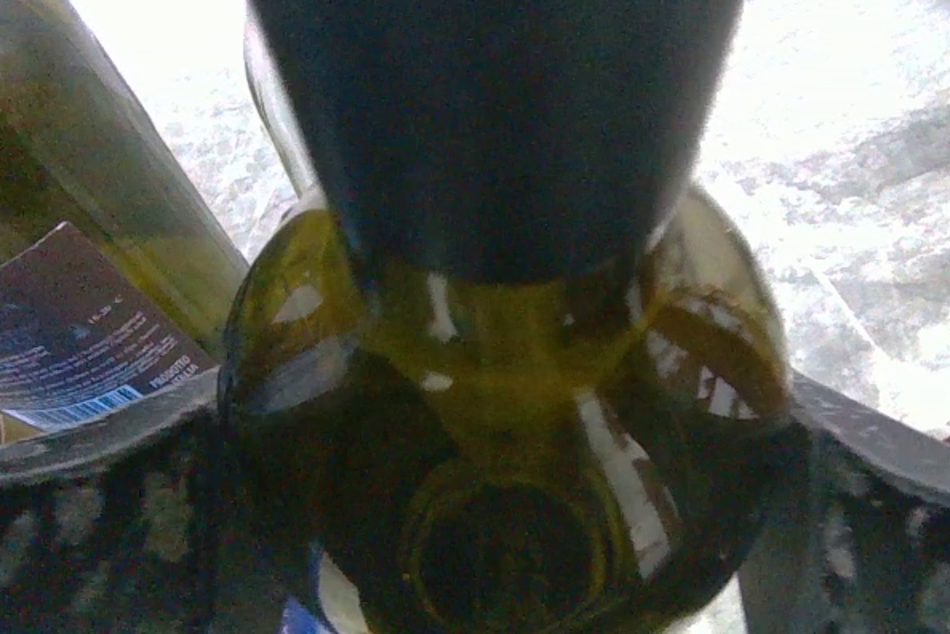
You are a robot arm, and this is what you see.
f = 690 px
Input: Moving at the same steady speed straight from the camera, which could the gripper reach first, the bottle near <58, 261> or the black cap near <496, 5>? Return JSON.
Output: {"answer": "the black cap"}
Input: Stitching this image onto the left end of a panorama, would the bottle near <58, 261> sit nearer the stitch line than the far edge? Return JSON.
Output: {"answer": "no"}
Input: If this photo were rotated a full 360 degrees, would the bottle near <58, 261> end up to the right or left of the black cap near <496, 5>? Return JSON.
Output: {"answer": "left"}
